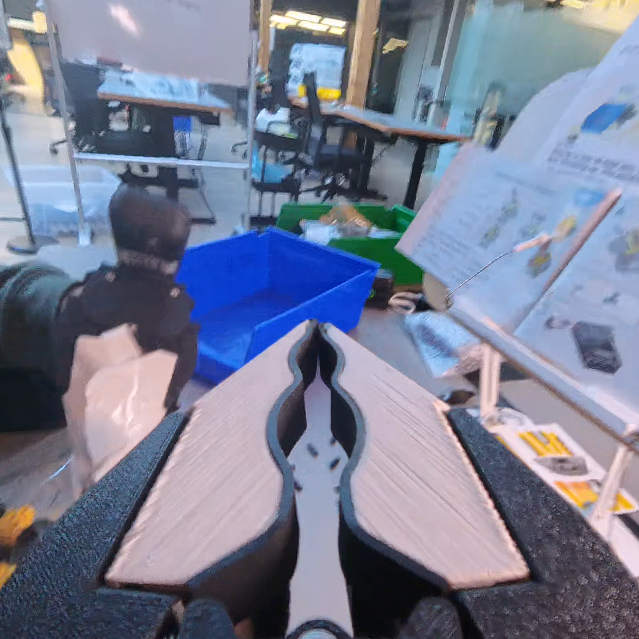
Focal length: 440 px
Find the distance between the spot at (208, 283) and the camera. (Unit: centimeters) 66.5 centimeters
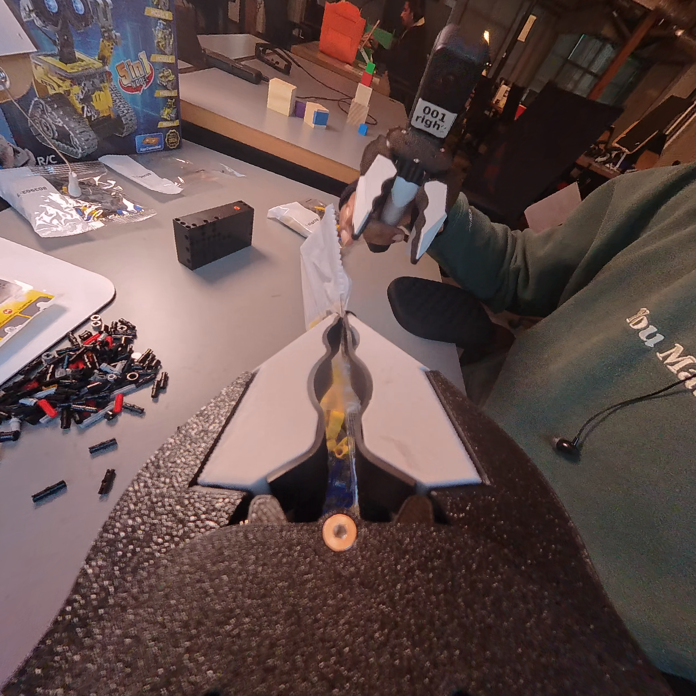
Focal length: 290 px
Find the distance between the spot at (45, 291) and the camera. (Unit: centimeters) 27.1 centimeters
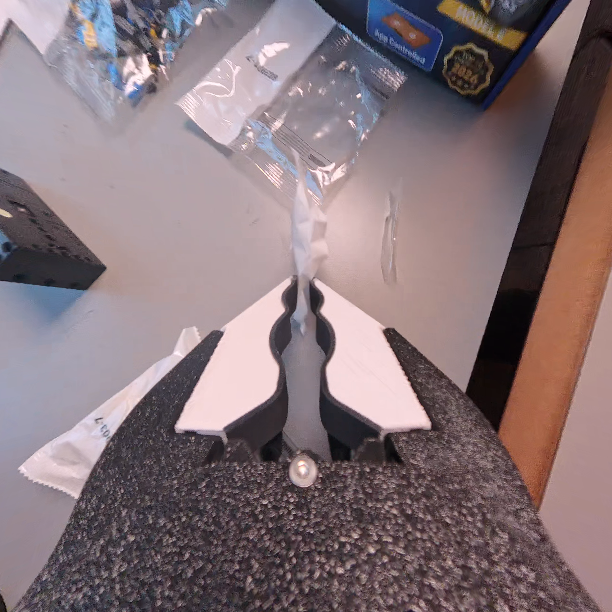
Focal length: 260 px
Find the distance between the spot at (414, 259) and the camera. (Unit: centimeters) 17.1 centimeters
